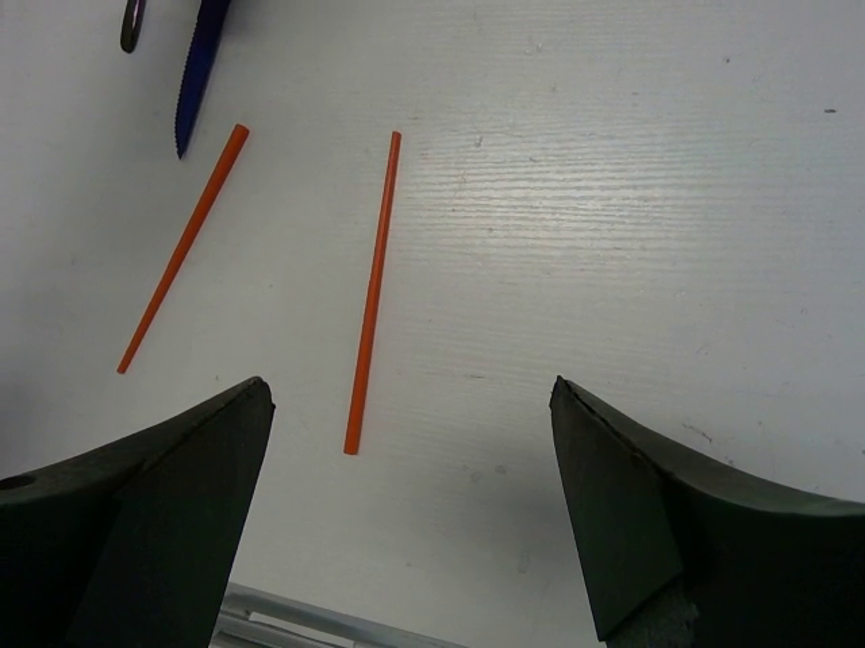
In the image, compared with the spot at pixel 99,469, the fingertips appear higher.
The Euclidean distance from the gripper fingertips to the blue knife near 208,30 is 305 mm.
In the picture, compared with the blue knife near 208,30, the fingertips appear lower.
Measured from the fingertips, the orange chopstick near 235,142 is 252 mm away.
